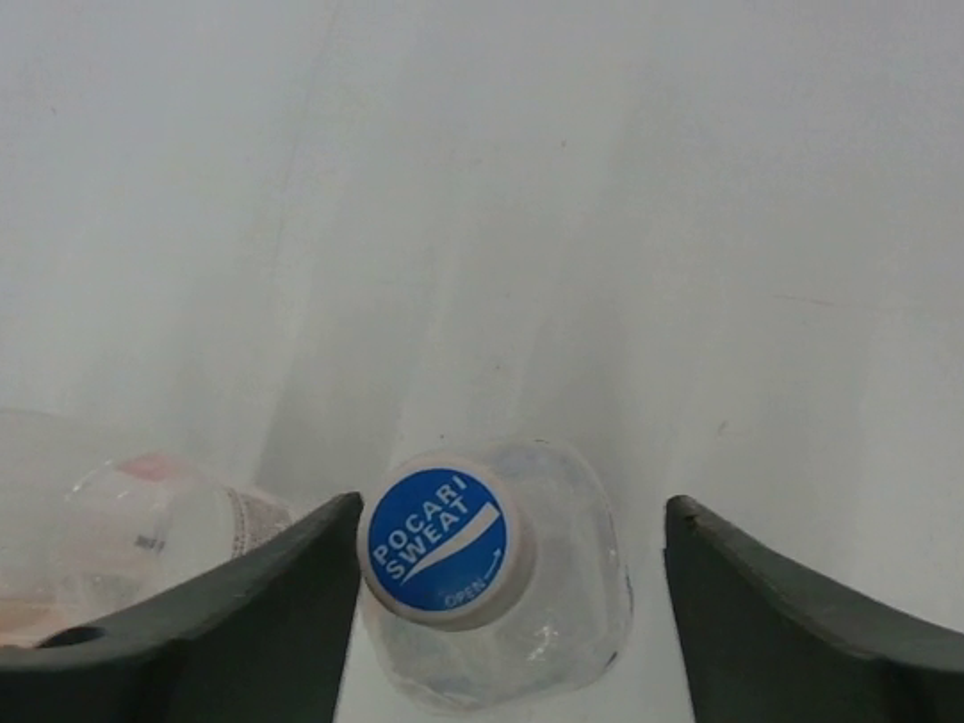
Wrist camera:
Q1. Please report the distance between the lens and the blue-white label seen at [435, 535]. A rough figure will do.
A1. 12 cm

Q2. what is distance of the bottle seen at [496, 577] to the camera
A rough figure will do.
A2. 11 cm

